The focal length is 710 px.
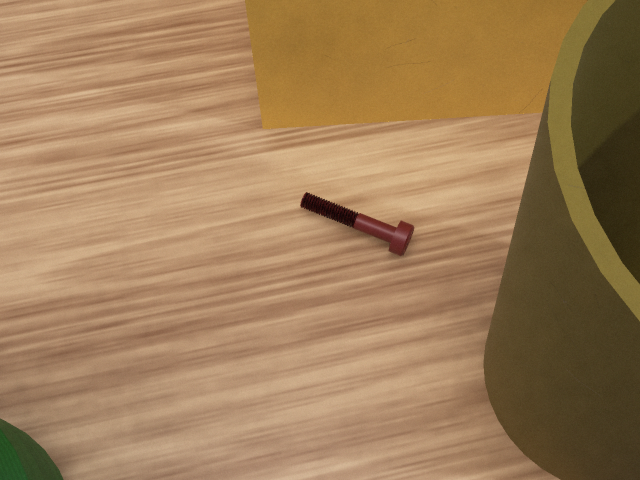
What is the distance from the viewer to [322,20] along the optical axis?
7.16 inches

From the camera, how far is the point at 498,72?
205mm

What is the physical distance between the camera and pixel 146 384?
18.8 cm

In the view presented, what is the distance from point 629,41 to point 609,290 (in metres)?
0.05

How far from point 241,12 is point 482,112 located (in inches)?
3.51

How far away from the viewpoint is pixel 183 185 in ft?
0.70

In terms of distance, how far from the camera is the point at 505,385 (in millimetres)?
159

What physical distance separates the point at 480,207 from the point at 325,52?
0.210 ft

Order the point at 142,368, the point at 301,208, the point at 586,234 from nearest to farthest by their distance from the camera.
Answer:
the point at 586,234, the point at 142,368, the point at 301,208

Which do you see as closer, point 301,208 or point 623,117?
point 623,117

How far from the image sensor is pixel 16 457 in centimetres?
14.9

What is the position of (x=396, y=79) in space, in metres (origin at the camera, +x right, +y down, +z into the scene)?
(0.022, -0.046, 0.205)

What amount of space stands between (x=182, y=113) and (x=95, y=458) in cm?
10.7

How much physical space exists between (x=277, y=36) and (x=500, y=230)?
84 millimetres

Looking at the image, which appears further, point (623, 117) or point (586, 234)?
point (623, 117)

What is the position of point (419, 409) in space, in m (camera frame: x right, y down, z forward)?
(0.026, 0.044, 0.184)

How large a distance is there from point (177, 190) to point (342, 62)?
0.203 ft

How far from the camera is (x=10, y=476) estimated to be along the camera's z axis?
0.15 metres

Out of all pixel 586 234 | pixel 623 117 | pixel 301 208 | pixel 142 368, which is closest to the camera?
pixel 586 234

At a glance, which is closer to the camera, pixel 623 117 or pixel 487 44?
pixel 623 117

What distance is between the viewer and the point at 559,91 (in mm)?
96

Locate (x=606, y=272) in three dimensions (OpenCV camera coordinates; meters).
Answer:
(0.034, 0.004, 0.084)

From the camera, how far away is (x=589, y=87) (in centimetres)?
12.0
